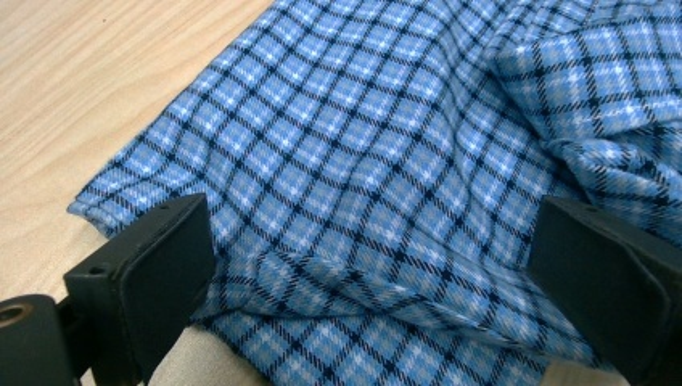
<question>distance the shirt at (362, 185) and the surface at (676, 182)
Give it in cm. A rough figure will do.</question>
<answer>7 cm</answer>
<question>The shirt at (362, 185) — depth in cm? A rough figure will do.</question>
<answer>9 cm</answer>
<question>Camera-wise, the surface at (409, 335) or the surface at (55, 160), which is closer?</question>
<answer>the surface at (409, 335)</answer>
